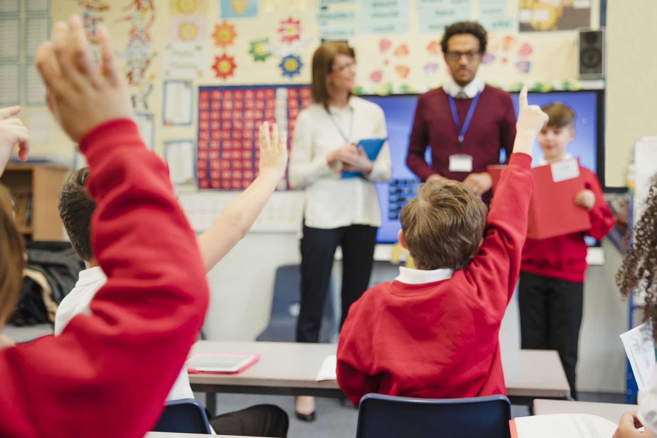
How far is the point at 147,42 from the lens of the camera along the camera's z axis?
4013mm

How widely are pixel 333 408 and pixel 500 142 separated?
1707 mm

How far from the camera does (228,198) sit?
3.88 meters

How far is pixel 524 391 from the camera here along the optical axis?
1475mm

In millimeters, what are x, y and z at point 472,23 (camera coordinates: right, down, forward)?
(731, -988, 2746)

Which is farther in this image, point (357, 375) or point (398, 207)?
point (398, 207)

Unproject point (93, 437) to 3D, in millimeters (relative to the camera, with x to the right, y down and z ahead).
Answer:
(-203, 188, 482)

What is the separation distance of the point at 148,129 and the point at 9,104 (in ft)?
3.86

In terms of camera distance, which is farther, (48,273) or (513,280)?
(48,273)

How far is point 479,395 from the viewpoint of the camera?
1331 millimetres

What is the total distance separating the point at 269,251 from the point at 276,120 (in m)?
0.91

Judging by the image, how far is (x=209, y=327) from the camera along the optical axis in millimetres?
3969

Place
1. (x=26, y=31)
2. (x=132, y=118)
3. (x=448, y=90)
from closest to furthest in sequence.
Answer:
(x=132, y=118)
(x=448, y=90)
(x=26, y=31)

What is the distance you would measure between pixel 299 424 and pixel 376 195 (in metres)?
1.26

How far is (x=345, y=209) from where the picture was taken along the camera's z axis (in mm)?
2908

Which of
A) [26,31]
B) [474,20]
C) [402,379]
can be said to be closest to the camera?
[402,379]

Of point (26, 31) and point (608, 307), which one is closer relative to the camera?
point (608, 307)

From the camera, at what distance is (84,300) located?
1.15 metres

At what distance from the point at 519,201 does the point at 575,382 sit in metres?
2.00

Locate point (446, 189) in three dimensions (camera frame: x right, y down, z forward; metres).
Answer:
(0.31, -0.08, 1.45)

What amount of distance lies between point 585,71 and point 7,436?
3535 millimetres

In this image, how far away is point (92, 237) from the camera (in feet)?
1.72

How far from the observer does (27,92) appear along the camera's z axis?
4.22 m
